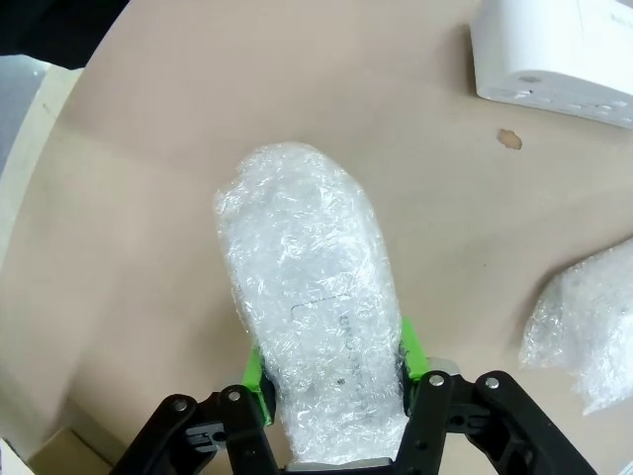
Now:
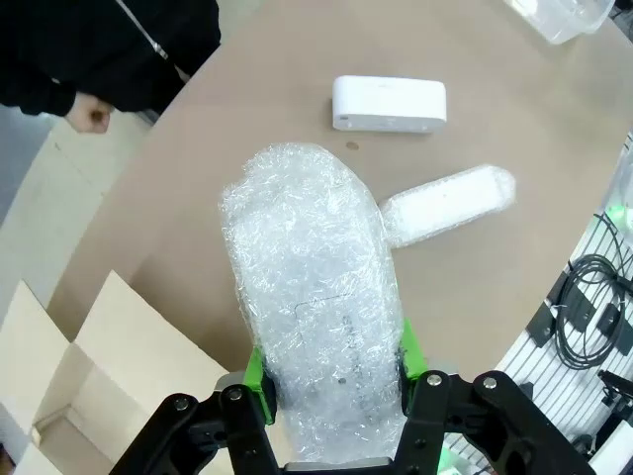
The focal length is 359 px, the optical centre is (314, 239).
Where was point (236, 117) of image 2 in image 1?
[236, 56]
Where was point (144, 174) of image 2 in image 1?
[61, 189]
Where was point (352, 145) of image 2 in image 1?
[509, 138]
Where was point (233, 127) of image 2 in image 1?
[229, 80]
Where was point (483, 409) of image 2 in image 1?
on the gripper
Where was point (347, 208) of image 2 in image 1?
moved
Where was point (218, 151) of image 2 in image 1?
[194, 139]
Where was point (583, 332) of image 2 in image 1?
out of view
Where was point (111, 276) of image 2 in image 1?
[5, 439]
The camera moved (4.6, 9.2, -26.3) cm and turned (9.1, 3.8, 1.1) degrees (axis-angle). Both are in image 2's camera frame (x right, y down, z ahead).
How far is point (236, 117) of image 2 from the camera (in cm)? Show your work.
In image 1: (236, 56)
Lens distortion: too large to triangulate
Estimated depth ≈ 45.4 cm
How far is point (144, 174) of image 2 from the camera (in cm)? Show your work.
In image 1: (61, 189)
Lens distortion: too large to triangulate
Estimated depth ≈ 46.0 cm
